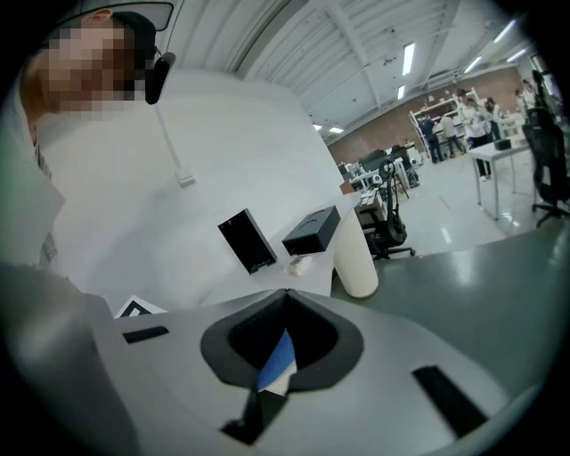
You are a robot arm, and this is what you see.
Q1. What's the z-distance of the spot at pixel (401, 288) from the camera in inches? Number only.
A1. 30.4

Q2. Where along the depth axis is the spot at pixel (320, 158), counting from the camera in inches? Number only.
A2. 64.1

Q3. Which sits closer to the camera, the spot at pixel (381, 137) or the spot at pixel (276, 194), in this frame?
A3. spot at pixel (276, 194)

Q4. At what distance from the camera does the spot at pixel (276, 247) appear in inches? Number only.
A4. 26.9

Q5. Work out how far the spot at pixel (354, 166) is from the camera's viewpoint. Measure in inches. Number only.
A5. 141.7

